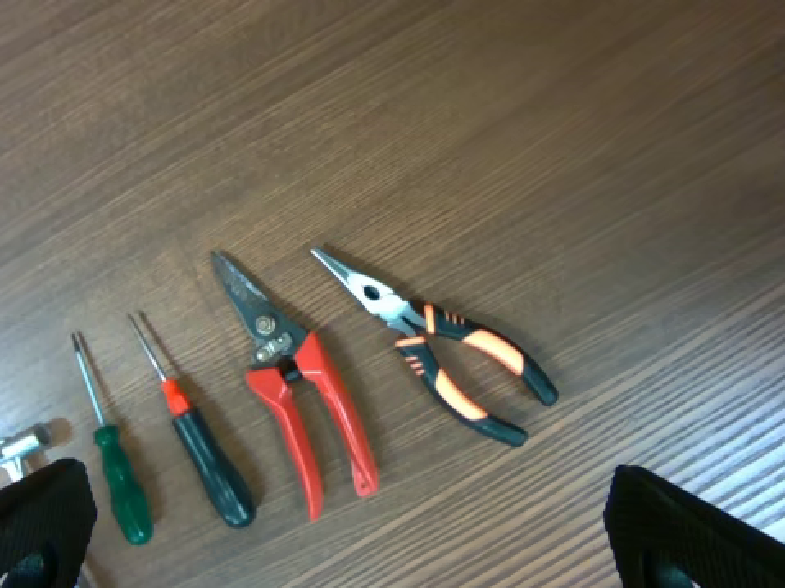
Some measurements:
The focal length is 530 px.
In the wrist-mounted camera's frame, is an up or a down shift needed to point at the screwdriver near column 130, row 505? down
Estimate the left/right move needed to align the gripper with the screwdriver near column 130, row 505. left 131mm
How far away along the pointing direction is the screwdriver near column 130, row 505 from the gripper fingertips? 161mm
